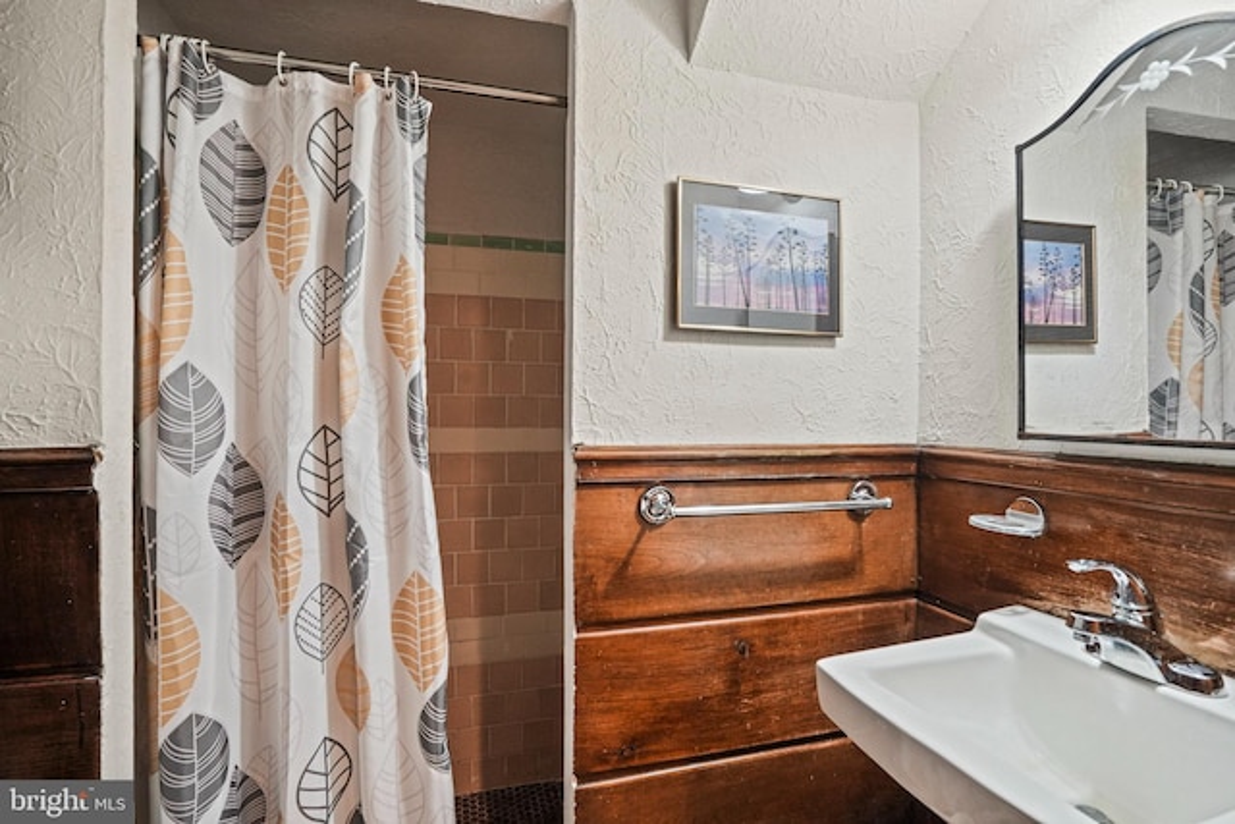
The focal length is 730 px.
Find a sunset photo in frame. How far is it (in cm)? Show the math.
Pixel: (757, 261)
Opposite edges: (678, 228), (840, 294)
Span in pixels = sqrt((840 - 678)^2 + (294 - 228)^2) = 175 px
Physical span ≈ 37.9 cm
Distance = focal length * physical span / span in pixels = 730 * 37.9 / 175 = 158.1 cm
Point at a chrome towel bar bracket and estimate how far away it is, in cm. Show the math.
Pixel: (670, 510)
Opposite edges: (639, 508), (890, 500)
Span in pixels = sqrt((890 - 639)^2 + (508 - 500)^2) = 251 px
Physical span ≈ 51.9 cm
Distance = focal length * physical span / span in pixels = 730 * 51.9 / 251 = 150.9 cm
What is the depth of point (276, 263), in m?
1.44
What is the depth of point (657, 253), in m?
1.53
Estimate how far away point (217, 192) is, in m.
1.42
